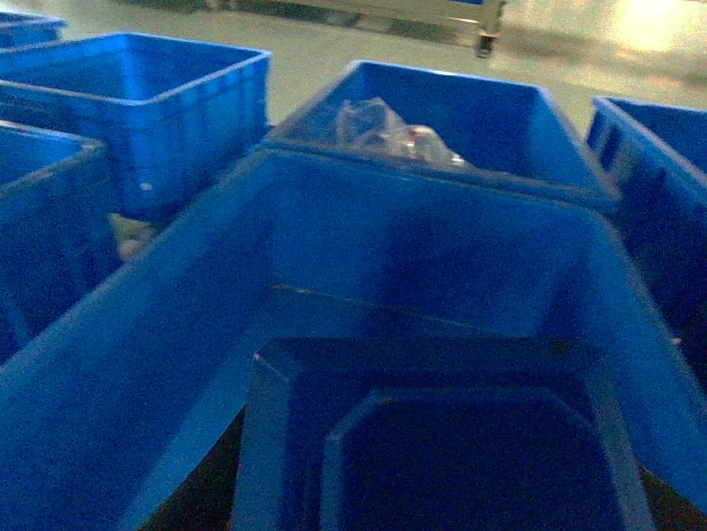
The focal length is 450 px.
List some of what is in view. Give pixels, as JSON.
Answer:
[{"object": "blue bin", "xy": [134, 366]}]

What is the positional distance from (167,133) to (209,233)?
0.993 feet

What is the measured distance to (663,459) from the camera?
0.731 feet

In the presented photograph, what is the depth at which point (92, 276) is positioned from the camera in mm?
423

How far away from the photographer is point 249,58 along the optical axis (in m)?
0.826

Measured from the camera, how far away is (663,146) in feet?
1.737

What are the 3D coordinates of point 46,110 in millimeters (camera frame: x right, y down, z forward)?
(-371, -197, 521)

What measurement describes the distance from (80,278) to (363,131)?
42.0cm

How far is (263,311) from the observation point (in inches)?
18.48

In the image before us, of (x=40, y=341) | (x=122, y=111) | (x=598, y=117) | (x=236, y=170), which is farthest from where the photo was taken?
(x=598, y=117)

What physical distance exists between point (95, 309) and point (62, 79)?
717mm

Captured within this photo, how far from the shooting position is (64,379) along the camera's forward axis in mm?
211

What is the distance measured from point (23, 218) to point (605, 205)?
491 millimetres

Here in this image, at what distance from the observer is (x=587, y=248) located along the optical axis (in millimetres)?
376

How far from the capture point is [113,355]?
0.804 feet

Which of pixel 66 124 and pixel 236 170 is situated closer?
pixel 236 170

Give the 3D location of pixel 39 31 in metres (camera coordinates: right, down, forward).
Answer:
(-0.615, -0.469, 0.845)

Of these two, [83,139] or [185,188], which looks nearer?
[83,139]
